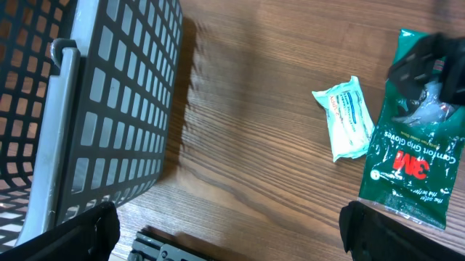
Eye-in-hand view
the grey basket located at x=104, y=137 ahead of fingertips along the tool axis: 4.4 inches.
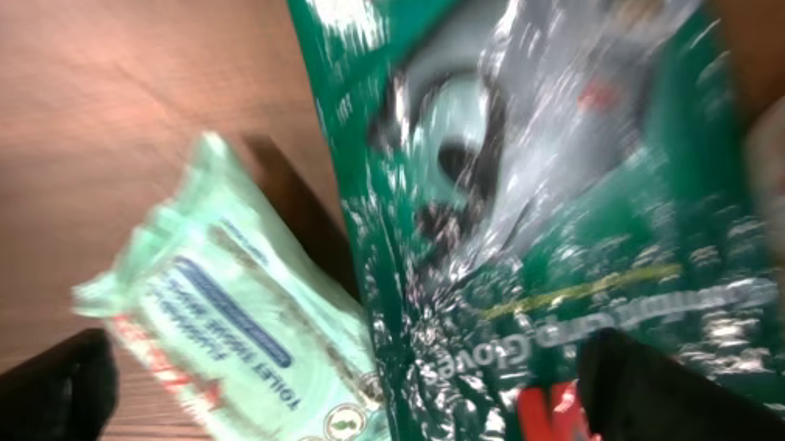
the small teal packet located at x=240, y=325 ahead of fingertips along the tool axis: 2.1 inches.
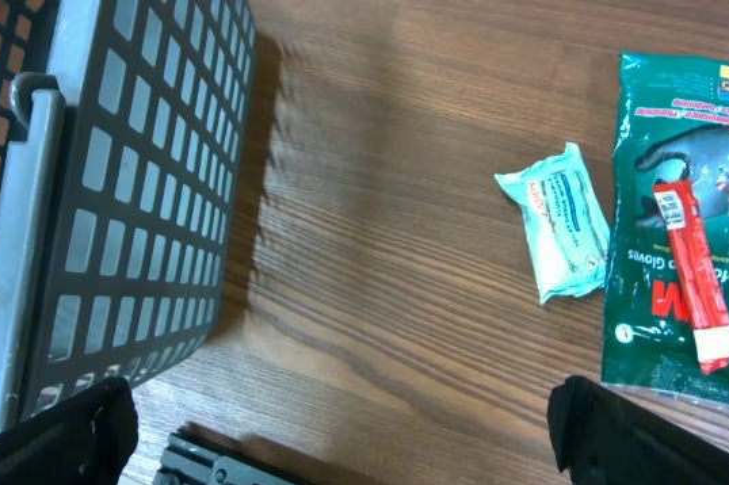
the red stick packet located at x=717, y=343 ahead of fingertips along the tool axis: 8.0 inches.
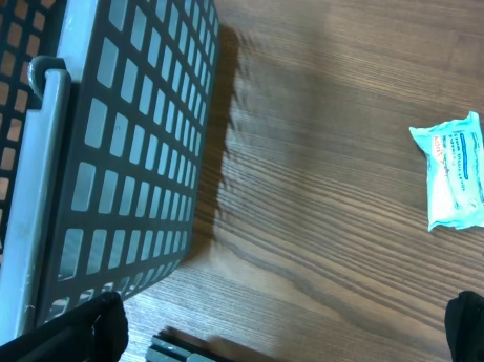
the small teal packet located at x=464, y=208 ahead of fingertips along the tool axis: 9.4 inches.
